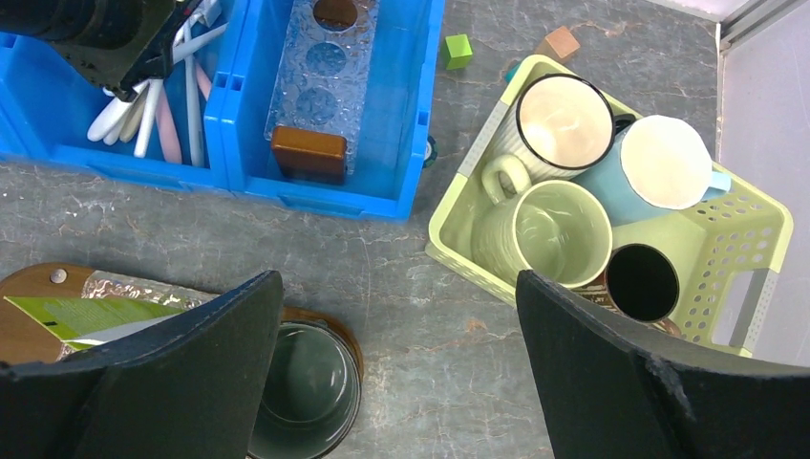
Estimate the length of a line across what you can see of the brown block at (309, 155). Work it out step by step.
Actual span ≈ 5.8 cm
Edges: (273, 150), (344, 160)
Span in the image = √((344 − 273)² + (160 − 150)²) = 72 px
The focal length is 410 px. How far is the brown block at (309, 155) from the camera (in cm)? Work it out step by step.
Depth = focal length × actual span ÷ span in the image = 410 × 5.8 ÷ 72 = 33.0 cm
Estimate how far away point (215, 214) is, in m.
0.389
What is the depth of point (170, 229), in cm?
38.0
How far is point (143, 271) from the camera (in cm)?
37.1
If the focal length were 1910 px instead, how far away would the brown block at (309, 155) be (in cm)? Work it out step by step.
Depth = focal length × actual span ÷ span in the image = 1910 × 5.8 ÷ 72 = 153.9 cm
